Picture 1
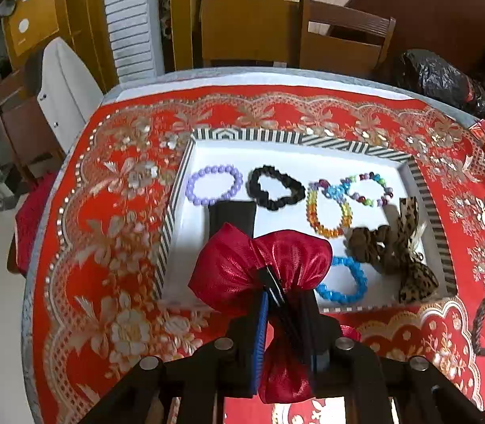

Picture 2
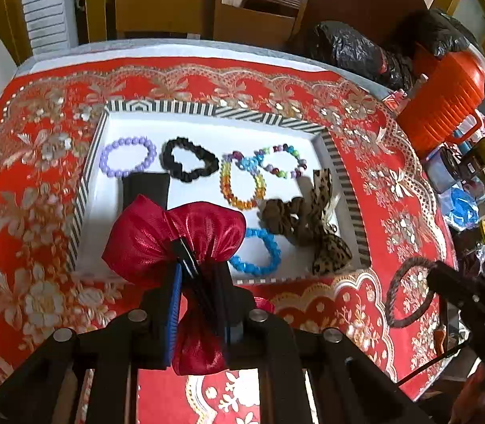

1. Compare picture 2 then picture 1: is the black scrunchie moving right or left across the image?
right
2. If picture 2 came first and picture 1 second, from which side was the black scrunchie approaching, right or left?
left
